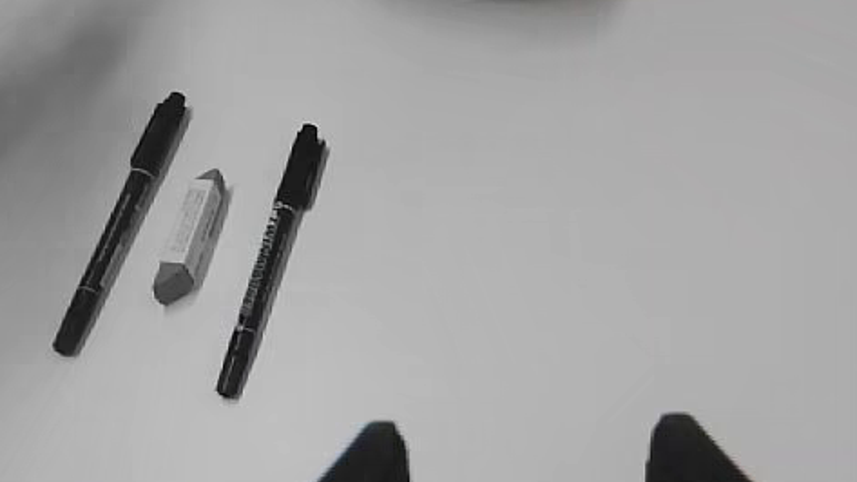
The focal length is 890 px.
To grasp the eraser seen at 189,236, the gripper must open about 2 cm.
Relative to the camera, the eraser seen at 189,236 sits at a depth of 37 cm.
Based on the photo, the length of the eraser seen at 189,236 is estimated at 6 cm.
